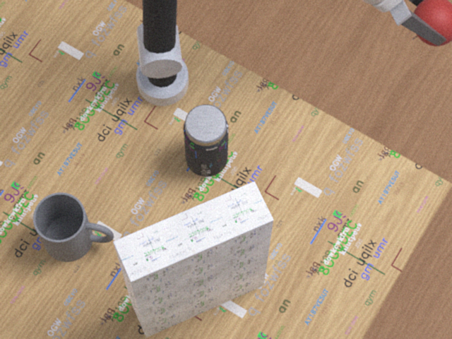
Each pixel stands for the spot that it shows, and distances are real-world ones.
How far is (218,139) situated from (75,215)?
0.828ft

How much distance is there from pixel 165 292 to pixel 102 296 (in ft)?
0.73

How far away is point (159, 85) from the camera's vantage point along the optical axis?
1.67 m

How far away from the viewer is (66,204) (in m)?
1.58

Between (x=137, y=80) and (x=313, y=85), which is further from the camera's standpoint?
(x=313, y=85)

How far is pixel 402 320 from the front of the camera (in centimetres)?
227.3

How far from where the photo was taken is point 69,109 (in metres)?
1.70

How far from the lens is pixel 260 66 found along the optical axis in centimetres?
247.7

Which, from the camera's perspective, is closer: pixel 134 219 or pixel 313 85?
pixel 134 219

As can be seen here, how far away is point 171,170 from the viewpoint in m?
1.66

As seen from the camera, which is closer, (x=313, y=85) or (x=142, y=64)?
(x=142, y=64)

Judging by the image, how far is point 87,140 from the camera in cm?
168.1

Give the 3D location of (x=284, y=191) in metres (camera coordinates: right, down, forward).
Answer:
(0.088, 0.033, 1.653)

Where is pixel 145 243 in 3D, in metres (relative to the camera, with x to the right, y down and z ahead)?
(-0.095, 0.087, 1.305)

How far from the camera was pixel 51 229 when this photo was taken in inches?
63.99

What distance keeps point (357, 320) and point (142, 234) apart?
1.384 ft

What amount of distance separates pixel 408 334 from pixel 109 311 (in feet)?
2.88
